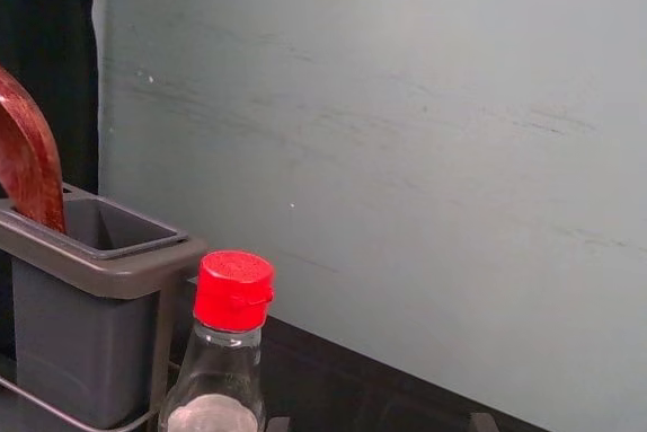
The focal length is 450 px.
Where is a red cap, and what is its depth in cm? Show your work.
Position in the image: (233, 296)
Endpoints: (197, 285), (272, 296)
Apparent size = sqrt((272 - 197)^2 + (296 - 285)^2) = 76 px
Real size ≈ 2.9 cm
Depth = focal length * real size / apparent size = 450 * 2.9 / 76 = 17.2 cm
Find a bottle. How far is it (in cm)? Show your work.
Position in the image: (211, 420)
Endpoints: (170, 390), (262, 399)
Apparent size = sqrt((262 - 170)^2 + (399 - 390)^2) = 92 px
Real size ≈ 4.0 cm
Depth = focal length * real size / apparent size = 450 * 4.0 / 92 = 19.6 cm
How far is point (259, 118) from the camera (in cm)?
75.2
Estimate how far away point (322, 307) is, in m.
0.812
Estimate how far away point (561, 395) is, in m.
0.707
